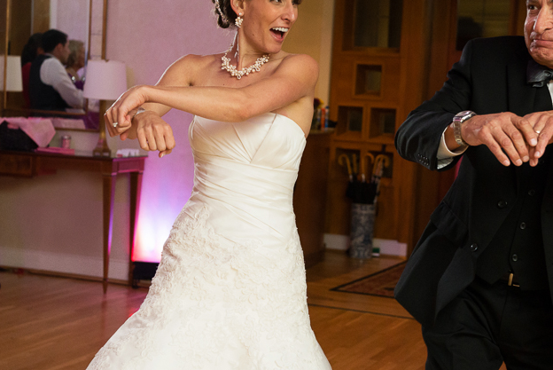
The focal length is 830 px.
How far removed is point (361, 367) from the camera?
448 cm

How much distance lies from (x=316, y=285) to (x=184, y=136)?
5.26ft

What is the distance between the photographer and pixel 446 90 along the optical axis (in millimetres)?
2254

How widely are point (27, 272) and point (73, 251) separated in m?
0.41

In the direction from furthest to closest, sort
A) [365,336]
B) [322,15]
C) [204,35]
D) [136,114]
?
[322,15], [204,35], [365,336], [136,114]

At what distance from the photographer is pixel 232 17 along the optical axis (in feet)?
7.88

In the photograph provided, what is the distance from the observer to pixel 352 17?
832 cm

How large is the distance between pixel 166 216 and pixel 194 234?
4046 millimetres

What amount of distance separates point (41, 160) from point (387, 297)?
110 inches

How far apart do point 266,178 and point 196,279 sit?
13.3 inches

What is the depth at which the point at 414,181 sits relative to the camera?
27.0 feet

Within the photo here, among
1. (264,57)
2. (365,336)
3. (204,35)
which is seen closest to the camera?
(264,57)

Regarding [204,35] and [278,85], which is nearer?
[278,85]

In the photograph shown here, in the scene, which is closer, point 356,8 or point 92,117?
point 92,117

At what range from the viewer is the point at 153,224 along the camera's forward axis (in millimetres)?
6293

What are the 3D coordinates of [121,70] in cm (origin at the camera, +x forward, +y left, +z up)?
(603, 113, 83)

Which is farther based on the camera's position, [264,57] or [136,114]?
[264,57]

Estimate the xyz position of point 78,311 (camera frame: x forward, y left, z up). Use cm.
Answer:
(539, 128, -82)

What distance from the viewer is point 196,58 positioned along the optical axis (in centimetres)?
250

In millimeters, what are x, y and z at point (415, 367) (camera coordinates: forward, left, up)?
(4543, -749, -986)

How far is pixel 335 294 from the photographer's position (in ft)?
20.8

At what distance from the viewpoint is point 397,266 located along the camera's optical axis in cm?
769

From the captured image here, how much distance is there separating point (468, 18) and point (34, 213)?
14.9 ft
